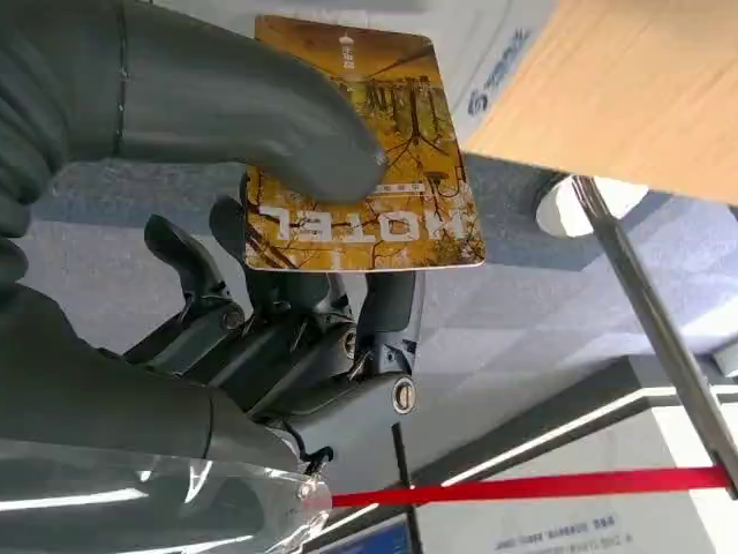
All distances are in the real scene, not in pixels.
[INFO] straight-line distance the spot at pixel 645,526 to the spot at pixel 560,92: 201.9 cm
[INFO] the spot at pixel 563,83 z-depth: 21.6 cm
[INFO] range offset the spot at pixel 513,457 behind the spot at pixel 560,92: 194.9 cm
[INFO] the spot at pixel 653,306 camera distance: 106.4 cm
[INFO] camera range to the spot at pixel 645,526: 175.0 cm
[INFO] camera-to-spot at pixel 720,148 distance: 27.0 cm
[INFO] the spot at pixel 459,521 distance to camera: 230.5 cm
